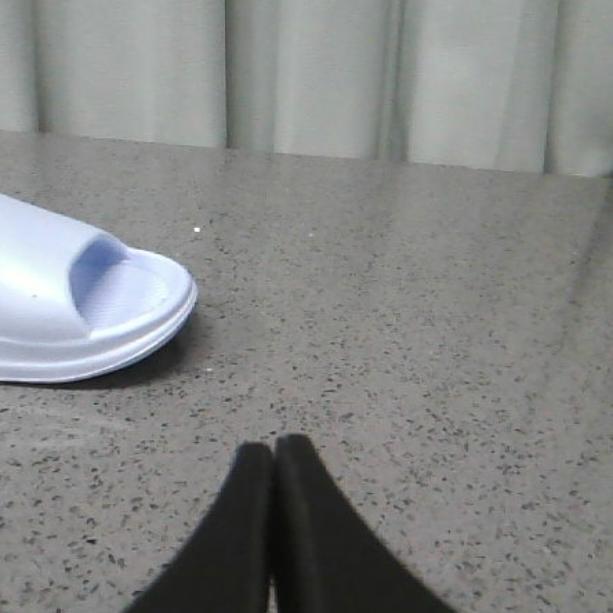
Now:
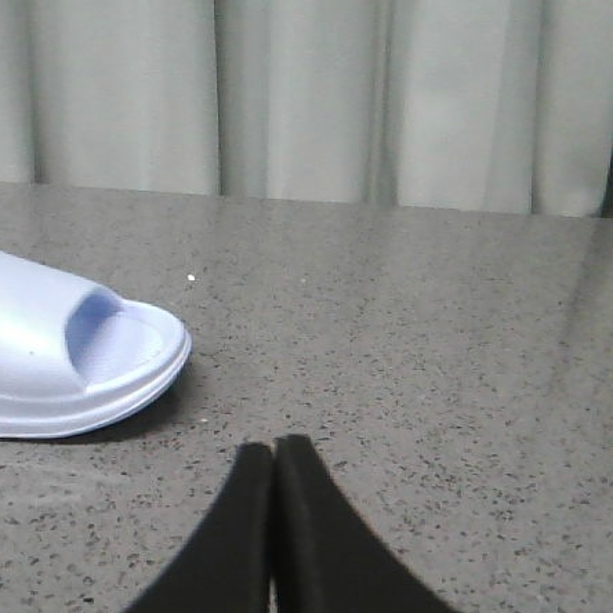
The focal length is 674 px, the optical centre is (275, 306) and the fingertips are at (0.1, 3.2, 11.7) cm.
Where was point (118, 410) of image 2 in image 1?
[122, 357]
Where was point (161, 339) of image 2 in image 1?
[167, 288]
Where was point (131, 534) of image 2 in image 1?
[135, 479]
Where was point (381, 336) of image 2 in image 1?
[390, 291]
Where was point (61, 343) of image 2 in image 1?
[65, 288]
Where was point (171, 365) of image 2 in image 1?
[177, 314]
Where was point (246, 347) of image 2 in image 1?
[252, 299]
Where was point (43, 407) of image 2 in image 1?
[46, 352]
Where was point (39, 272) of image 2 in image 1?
[43, 218]
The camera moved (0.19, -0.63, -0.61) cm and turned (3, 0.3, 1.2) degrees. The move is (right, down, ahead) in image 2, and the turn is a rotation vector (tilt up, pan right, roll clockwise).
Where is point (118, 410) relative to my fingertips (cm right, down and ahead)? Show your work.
In image 1: (122, 357)
Lens distortion: small
Corrected for the turn = (122, 357) rotated by (-3, -0.3, -1.2) degrees = (119, 396)
Shift in y = 396 - 410 = -14 px
Pixels from centre = 396 - 306 = 90 px
Depth = (focal length * move down - pixels from centre * move ahead) / shift = (674 * (-0.63) - 90 * (-0.61)) / (-14) = (-424.62 - (-54.9)) / (-14) = -369.72 / (-14) = 26.4 cm
Right of the camera = (x - centre x) * depth / focal length = (118 - 275) * 26.4 / 674 = -6.1 cm
Down from the camera = (y - centre y) * depth / focal length = (410 - 306) * 26.4 / 674 = 4.1 cm
From the fingertips = (right, down, depth) - fingertips = (-6.1, 4.1, 26.4) - (0.1, 3.2, 11.7) = (-6.2, 0.9, 14.7) cm
Would closing now pinch that exact spot? no
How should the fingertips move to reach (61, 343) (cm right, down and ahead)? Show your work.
In image 1: (65, 288)
Lens distortion: small
Corrected for the turn = (65, 288) rotated by (-3, -0.3, -1.2) degrees = (61, 328)
Shift in y = 328 - 343 = -15 px
Pixels from centre = 328 - 306 = 22 px
Depth = (focal length * move down - pixels from centre * move ahead) / shift = (674 * (-0.63) - 22 * (-0.61)) / (-15) = (-424.62 - (-13.42)) / (-15) = -411.2 / (-15) = 27.4 cm
Right of the camera = (x - centre x) * depth / focal length = (61 - 275) * 27.4 / 674 = -8.7 cm
Down from the camera = (y - centre y) * depth / focal length = (343 - 306) * 27.4 / 674 = 1.5 cm
From the fingertips = (right, down, depth) - fingertips = (-8.7, 1.5, 27.4) - (0.1, 3.2, 11.7) = (-8.8, -1.7, 15.7) cm
Would closing now pinch that exact spot? no
